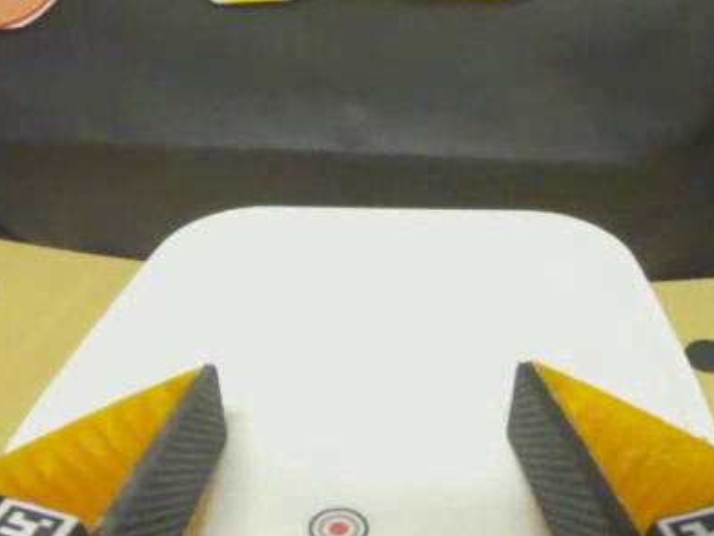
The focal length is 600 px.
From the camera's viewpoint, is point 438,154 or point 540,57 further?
point 438,154

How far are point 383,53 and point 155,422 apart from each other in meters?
0.50

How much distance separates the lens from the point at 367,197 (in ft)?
2.07

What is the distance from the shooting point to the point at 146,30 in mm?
564

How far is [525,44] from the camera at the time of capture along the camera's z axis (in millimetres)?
506

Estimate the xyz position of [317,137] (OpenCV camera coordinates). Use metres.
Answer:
(-0.042, -0.156, 0.600)

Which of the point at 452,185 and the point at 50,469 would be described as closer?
the point at 50,469

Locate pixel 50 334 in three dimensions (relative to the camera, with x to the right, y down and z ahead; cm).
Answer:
(-35.8, 10.6, 61.6)

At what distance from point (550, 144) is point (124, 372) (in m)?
0.49

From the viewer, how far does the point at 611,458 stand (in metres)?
0.11

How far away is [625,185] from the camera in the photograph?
564 mm

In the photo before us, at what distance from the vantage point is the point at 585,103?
522 mm

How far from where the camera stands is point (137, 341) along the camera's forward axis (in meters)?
0.21

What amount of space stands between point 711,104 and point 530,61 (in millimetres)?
197

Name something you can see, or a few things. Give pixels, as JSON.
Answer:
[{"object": "lid", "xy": [370, 350]}]

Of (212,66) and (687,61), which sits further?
(212,66)

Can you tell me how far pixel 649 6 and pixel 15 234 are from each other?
90.9 centimetres

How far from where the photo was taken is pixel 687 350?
1.783 feet
